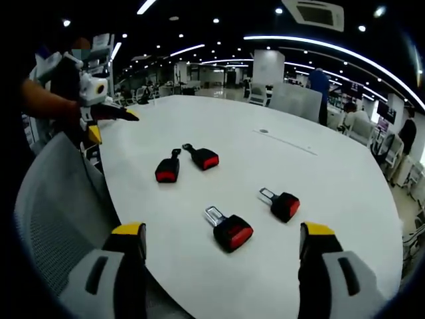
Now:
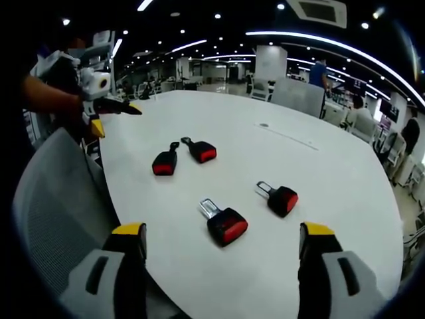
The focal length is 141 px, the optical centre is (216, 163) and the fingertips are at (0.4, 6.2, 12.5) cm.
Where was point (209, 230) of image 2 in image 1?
[215, 237]
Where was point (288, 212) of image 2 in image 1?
[291, 218]
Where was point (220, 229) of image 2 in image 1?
[227, 236]
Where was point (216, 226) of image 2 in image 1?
[223, 233]
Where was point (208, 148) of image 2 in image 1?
[211, 155]
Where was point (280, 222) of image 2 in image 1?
[283, 227]
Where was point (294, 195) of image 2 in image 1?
[296, 200]
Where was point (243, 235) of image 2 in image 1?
[248, 241]
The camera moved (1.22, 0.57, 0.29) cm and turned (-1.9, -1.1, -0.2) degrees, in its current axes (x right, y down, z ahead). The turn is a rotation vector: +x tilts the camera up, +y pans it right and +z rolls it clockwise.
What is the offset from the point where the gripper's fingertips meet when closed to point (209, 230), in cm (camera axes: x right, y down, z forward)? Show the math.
Match in image 1: (215, 237)
Lens distortion: small
With the camera's turn undone = (215, 237) rotated by (1.9, 1.1, 0.2) degrees = (217, 231)
Parallax in x = 217 - 209 = 8 px, too small to triangulate
Estimated depth ≈ 19.5 cm
Right of the camera ≈ -1.1 cm
Down from the camera ≈ 10.0 cm
From the fingertips = (right, down, depth) - fingertips = (-1.1, 10.0, 19.5) - (0.4, 6.2, 12.5) = (-1.5, 3.8, 7.0) cm
Is that point where the fingertips would close? no
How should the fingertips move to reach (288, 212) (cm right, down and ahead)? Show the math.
Match in image 1: (291, 218)
Lens distortion: too large to triangulate
Estimated depth ≈ 22.0 cm
Right of the camera ≈ 12.9 cm
Down from the camera ≈ 8.9 cm
From the fingertips = (right, down, depth) - fingertips = (12.9, 8.9, 22.0) - (0.4, 6.2, 12.5) = (12.5, 2.7, 9.5) cm
Is that point where the fingertips would close? no
